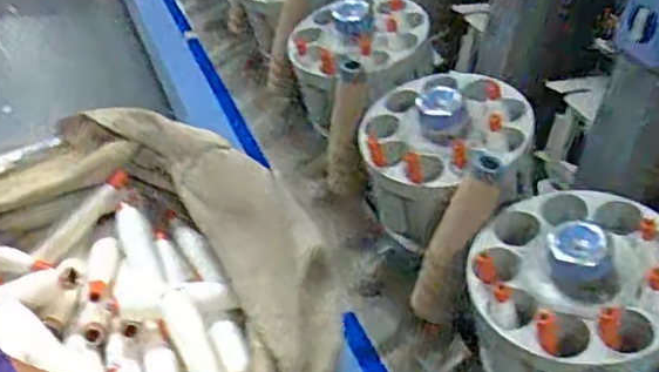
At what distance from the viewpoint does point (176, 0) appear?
266.1cm

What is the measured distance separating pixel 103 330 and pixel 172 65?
6.159 feet

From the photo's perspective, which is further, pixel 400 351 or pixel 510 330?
pixel 400 351

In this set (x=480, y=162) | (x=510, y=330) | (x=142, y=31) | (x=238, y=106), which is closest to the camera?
(x=510, y=330)

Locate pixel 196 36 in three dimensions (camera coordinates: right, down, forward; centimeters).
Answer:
(-46.8, -52.3, 251.3)

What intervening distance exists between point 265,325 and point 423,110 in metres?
0.48

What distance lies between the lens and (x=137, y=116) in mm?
910

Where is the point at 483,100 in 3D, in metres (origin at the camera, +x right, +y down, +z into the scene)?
(0.231, -0.128, 1.066)

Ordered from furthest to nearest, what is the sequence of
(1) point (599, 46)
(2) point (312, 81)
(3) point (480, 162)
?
(2) point (312, 81) > (1) point (599, 46) > (3) point (480, 162)

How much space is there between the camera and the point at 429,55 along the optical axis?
1518mm

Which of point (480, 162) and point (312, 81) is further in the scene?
point (312, 81)

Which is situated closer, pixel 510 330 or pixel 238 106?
pixel 510 330

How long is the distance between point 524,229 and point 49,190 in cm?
62.1

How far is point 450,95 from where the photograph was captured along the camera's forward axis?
107.0cm

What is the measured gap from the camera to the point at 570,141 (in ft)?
4.03

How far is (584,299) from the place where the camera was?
2.611ft

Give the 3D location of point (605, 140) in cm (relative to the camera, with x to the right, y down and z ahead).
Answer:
(45.8, -7.6, 117.6)

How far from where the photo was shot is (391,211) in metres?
1.10

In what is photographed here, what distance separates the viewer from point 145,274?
888mm

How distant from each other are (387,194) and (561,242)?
1.040 ft

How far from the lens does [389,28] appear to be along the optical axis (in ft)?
4.22

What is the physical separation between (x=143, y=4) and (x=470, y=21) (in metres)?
1.75

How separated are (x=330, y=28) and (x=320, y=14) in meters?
0.05
